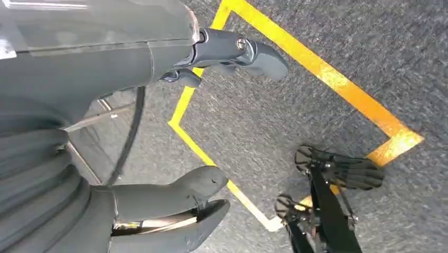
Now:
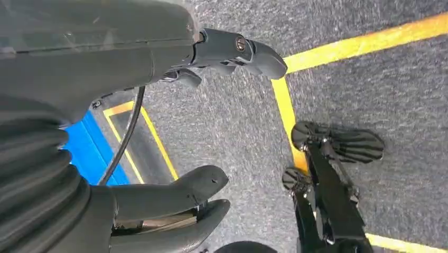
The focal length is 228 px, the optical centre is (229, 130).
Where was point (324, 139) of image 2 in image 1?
[326, 164]
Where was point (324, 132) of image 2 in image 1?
[327, 156]
